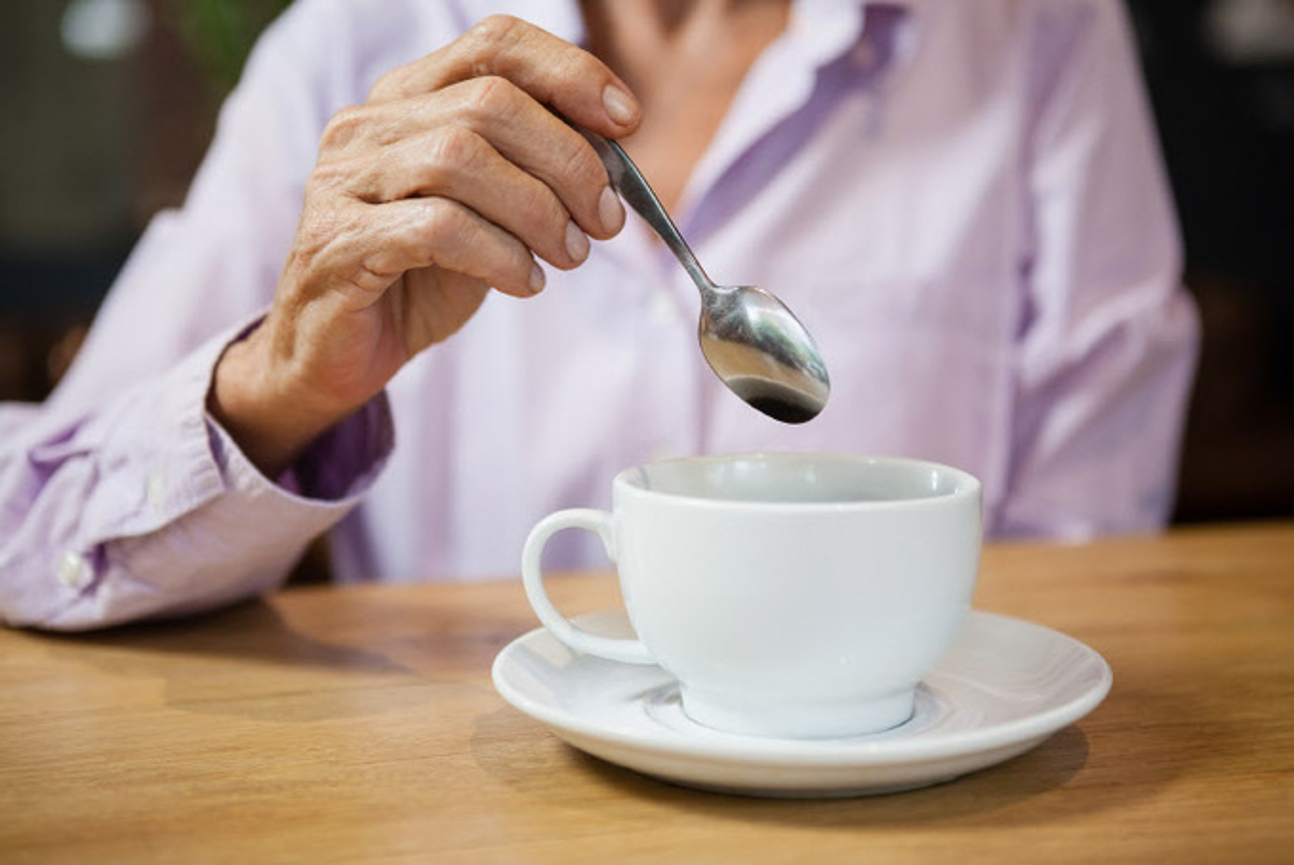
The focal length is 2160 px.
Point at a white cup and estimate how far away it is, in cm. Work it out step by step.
Position in the image: (782, 583)
Edges: (523, 580), (972, 587)
Size in the image = sqrt((972 - 523)^2 + (587 - 580)^2) = 449 px
Physical size: about 10.8 cm
Distance = focal length * physical size / size in the image = 2160 * 10.8 / 449 = 52.0 cm
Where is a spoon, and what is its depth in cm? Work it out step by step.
Position in the image: (732, 317)
Edges: (584, 130), (816, 416)
Size in the image = sqrt((816 - 584)^2 + (416 - 130)^2) = 368 px
Physical size: about 10.7 cm
Distance = focal length * physical size / size in the image = 2160 * 10.7 / 368 = 62.8 cm
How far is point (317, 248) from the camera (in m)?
0.648
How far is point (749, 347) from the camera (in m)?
0.630
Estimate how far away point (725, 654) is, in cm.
52.3
